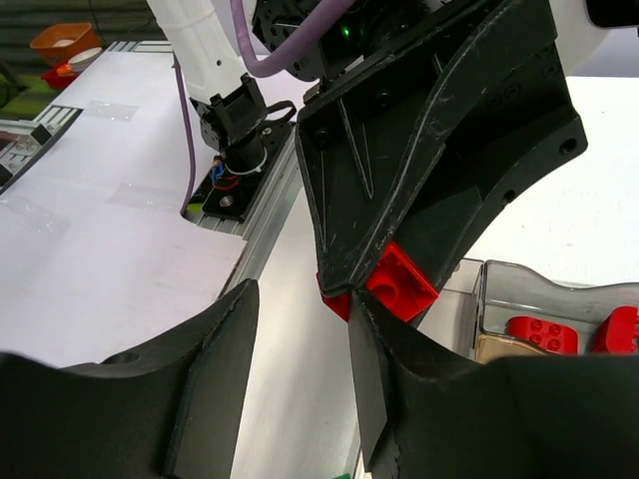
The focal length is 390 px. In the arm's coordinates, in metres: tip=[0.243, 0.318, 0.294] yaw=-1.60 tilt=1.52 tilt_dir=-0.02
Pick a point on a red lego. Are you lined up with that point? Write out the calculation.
Red lego: pixel (555, 338)
Where the gripper would land if it went straight down: (355, 433)
Offset right in the image ≈ 0.192 m
Offset up in the image ≈ 0.071 m
Image right, in the arm's axes = (cos(yaw), sin(yaw)) = (cos(-1.60), sin(-1.60)) = (-0.029, -1.000)
Image up, in the arm's axes = (-sin(yaw), cos(yaw)) = (1.000, -0.029)
Move = offset right × image right + offset up × image up = 0.192 × (-0.029, -1.000) + 0.071 × (1.000, -0.029) = (0.065, -0.194) m
New position = tip + move = (0.243, 0.318) + (0.065, -0.194) = (0.308, 0.124) m
Length of the move = √(0.065² + (-0.194)²) = 0.205 m
Lined up (within 0.02 m)? 0.205 ≥ 0.02, so no
